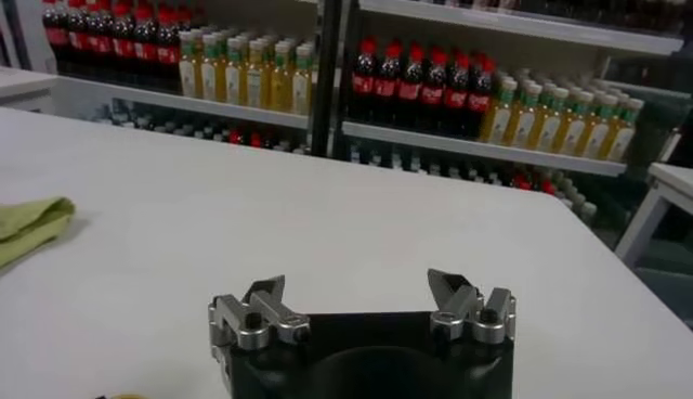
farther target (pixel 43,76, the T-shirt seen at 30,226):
Pixel 43,76
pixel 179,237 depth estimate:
16 in
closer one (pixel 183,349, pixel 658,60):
Pixel 183,349
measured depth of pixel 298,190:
21 in
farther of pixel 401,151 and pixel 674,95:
Pixel 401,151
